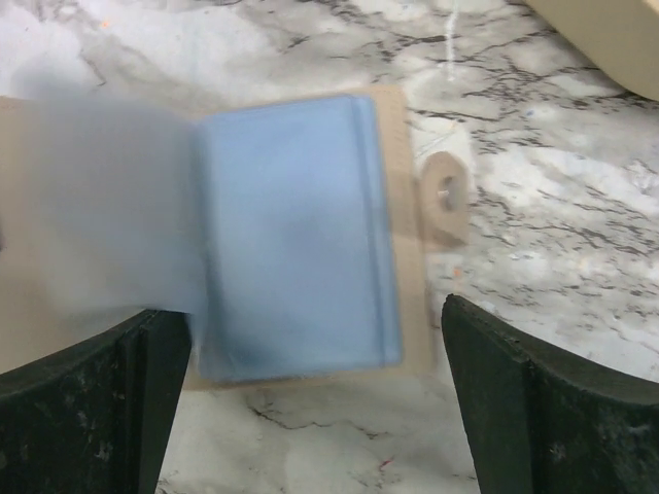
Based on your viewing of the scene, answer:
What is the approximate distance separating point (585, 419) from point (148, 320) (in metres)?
0.101

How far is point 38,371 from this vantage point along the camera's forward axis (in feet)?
0.282

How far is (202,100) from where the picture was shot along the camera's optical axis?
17.7 centimetres

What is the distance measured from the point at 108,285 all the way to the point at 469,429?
0.121m

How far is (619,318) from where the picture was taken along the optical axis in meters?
0.149

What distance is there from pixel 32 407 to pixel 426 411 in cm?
12.7

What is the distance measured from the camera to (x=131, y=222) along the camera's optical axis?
6.08 inches

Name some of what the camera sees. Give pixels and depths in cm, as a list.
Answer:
- oval tray (603, 46): 13.4 cm
- marble table (613, 206): 15.0 cm
- card holder (293, 227): 15.8 cm

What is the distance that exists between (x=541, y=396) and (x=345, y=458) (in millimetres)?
107

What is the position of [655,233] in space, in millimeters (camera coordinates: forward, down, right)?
(147, -5, 109)

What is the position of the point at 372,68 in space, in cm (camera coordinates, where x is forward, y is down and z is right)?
(16.5, -6.6, 1.6)

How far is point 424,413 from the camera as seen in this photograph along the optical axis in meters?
0.161

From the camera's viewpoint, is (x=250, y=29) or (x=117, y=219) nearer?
(x=117, y=219)

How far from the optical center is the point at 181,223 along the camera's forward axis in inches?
6.32

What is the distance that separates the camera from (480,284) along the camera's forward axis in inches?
6.20

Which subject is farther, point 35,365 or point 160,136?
point 160,136

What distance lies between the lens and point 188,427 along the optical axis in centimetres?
17.8

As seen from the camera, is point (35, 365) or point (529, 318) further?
point (529, 318)
